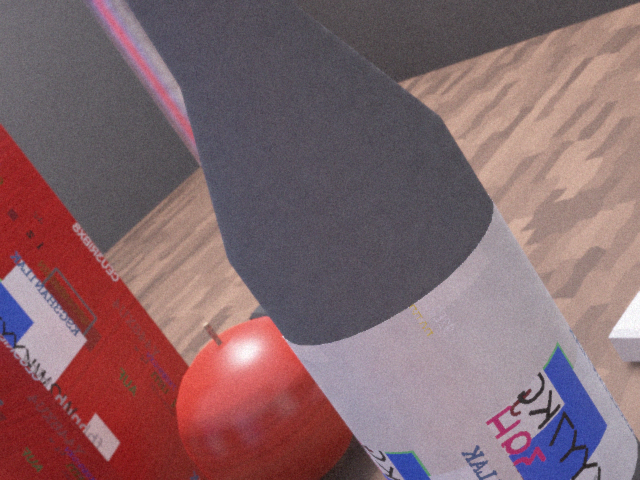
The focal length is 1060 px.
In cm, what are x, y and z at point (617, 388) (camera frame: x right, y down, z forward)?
(10.1, 5.1, 36.1)

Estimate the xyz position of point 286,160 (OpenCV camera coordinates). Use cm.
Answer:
(-0.7, -1.7, 22.1)

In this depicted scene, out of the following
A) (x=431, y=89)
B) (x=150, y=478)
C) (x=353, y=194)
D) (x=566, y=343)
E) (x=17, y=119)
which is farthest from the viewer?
(x=17, y=119)

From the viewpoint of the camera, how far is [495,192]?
0.561m

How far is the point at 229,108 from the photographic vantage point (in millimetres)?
224

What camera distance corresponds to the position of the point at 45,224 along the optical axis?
44.0 centimetres

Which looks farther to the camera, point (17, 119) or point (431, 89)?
point (17, 119)

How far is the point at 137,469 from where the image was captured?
0.433m

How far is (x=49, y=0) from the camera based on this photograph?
944 millimetres

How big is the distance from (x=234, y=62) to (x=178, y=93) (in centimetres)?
29.8

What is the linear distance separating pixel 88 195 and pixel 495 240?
750 mm

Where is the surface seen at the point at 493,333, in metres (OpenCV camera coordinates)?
(0.039, 0.021, 0.235)

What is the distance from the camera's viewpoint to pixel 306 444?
1.287ft

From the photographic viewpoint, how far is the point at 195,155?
1.736 feet

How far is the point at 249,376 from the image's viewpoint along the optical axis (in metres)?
0.392

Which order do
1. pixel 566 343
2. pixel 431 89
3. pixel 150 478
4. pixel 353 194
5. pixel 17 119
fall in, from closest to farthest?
pixel 353 194 < pixel 566 343 < pixel 150 478 < pixel 431 89 < pixel 17 119

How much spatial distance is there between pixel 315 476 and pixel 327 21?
1.748 ft

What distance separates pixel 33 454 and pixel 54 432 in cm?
1.9

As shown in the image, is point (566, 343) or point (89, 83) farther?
point (89, 83)

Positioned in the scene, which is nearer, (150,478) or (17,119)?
(150,478)

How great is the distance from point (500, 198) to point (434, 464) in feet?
1.055

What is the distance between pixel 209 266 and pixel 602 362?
0.404 metres

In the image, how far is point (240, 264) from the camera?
23.8 centimetres
